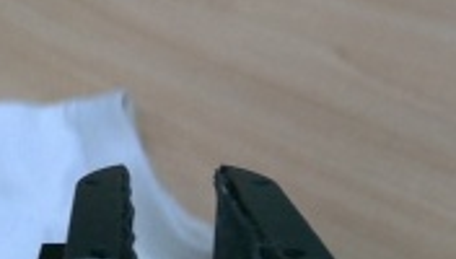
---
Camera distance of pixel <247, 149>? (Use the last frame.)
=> 0.165 metres
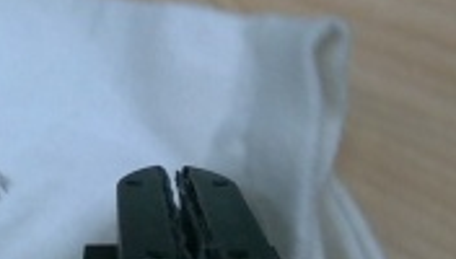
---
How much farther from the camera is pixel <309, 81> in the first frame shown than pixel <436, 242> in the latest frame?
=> 0.054 metres
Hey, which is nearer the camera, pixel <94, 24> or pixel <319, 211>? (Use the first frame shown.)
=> pixel <319, 211>
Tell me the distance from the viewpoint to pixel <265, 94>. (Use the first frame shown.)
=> 0.179 metres
